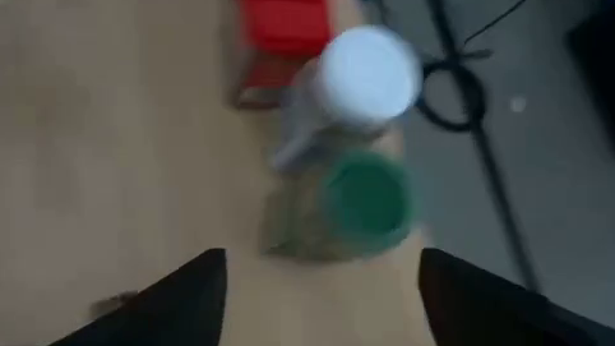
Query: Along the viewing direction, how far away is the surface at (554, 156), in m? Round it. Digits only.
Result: 1.66
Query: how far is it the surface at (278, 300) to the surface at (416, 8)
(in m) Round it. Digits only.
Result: 1.57
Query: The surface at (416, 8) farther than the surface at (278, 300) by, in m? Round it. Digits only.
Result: 1.35
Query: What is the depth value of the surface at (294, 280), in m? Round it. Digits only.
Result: 0.26
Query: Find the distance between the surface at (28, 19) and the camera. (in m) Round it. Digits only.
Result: 0.38
